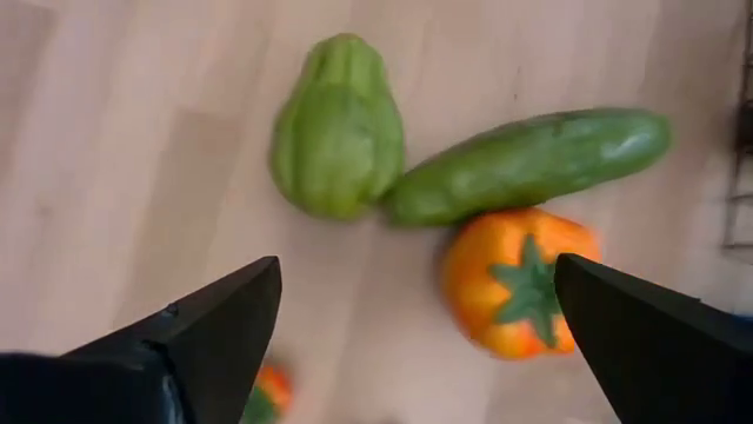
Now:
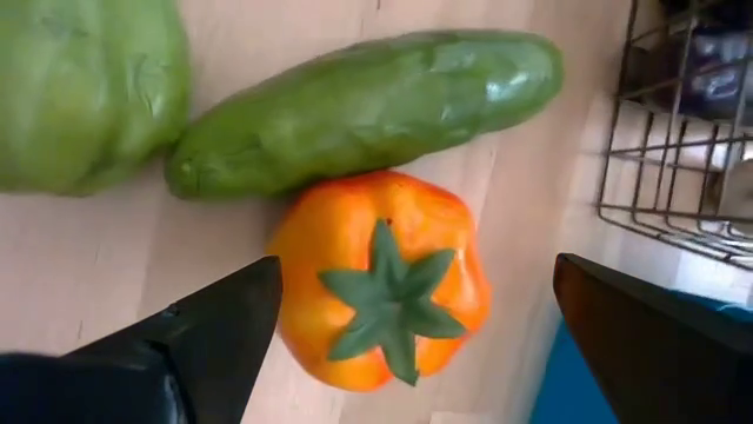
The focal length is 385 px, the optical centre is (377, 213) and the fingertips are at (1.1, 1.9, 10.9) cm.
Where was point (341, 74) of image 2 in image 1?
[495, 144]
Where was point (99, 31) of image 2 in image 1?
[374, 129]
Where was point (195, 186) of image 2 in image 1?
[405, 215]
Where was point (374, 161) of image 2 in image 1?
[518, 200]
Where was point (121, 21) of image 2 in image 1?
[382, 123]
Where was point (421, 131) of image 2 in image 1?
[552, 179]
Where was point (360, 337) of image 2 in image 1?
[515, 310]
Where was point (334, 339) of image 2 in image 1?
[497, 311]
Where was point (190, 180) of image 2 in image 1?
[402, 211]
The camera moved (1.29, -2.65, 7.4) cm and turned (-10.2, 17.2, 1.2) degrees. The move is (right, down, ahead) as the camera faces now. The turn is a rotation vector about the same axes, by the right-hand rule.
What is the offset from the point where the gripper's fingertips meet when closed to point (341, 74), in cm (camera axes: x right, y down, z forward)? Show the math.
Same point in image 1: (495, 144)
Lens distortion: small
Corrected for the turn = (495, 144) rotated by (10.2, -17.2, -1.2) degrees = (376, 73)
Disparity in x = 376 - 341 = 35 px
Pixels from centre = 376 - 377 = -1 px
Depth = (focal length * move right - pixels from centre * move ahead) / disparity = (385 * 1.29 - (-1) * 7.4) / 35 = (496.65 - (-7.4)) / 35 = 504.05 / 35 = 14.4 cm
Right of the camera = (x - centre x) * depth / focal length = (341 - 377) * 14.4 / 385 = -1.3 cm
Down from the camera = (y - centre y) * depth / focal length = (74 - 213) * 14.4 / 385 = -5.2 cm
Offset = (right, down, depth) - fingertips = (-1.3, -5.2, 14.4) - (1.1, 1.9, 10.9) = (-2.4, -7.1, 3.5) cm
Between the fingers? no
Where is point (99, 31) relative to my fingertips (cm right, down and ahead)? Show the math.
Same point in image 1: (374, 129)
Lens distortion: small
Corrected for the turn = (374, 129) rotated by (10.2, -17.2, -1.2) degrees = (248, 48)
Disparity in x = 248 - 99 = 149 px
Pixels from centre = 248 - 377 = -129 px
Depth = (focal length * move right - pixels from centre * move ahead) / disparity = (385 * 1.29 - (-129) * 7.4) / 149 = (496.65 - (-954.6)) / 149 = 1451.25 / 149 = 9.7 cm
Right of the camera = (x - centre x) * depth / focal length = (99 - 377) * 9.7 / 385 = -7.0 cm
Down from the camera = (y - centre y) * depth / focal length = (31 - 213) * 9.7 / 385 = -4.6 cm
Offset = (right, down, depth) - fingertips = (-7.0, -4.6, 9.7) - (1.1, 1.9, 10.9) = (-8.1, -6.5, -1.2) cm
Between the fingers? no
